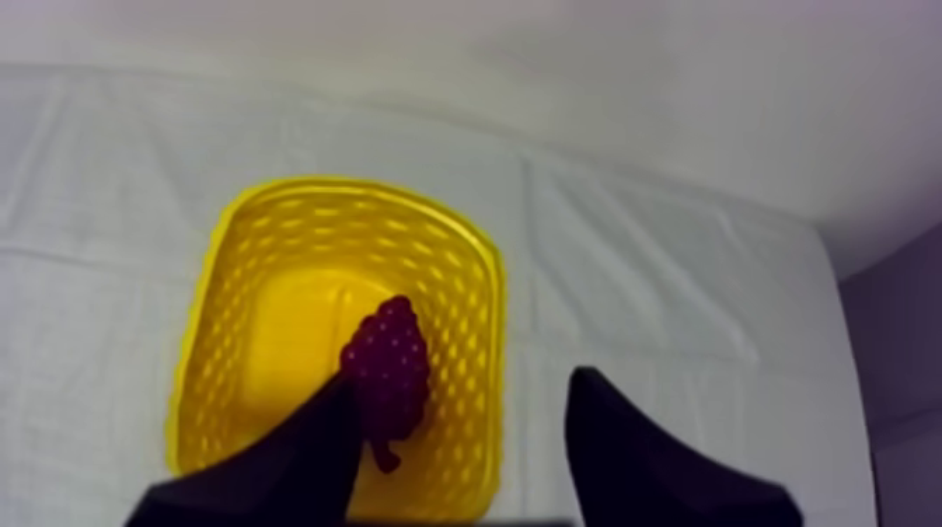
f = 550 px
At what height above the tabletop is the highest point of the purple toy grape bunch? It reaches 0.048 m.
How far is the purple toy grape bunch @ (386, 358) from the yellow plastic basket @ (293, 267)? Straight line: 0.104 m.
